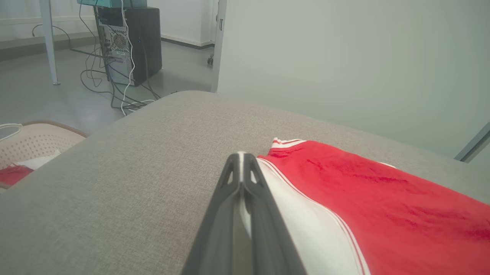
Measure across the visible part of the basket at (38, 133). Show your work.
Real size ~ 11.9 cm
Edge pixels: (35, 121), (45, 156)
Size in the image = sqrt((45 - 35)**2 + (156 - 121)**2) = 36 px
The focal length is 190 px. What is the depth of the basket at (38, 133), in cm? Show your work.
Distance = focal length * real size / size in the image = 190 * 11.9 / 36 = 62.8 cm
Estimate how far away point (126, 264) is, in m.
0.15
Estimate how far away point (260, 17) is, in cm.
60.3
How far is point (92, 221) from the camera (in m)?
0.17
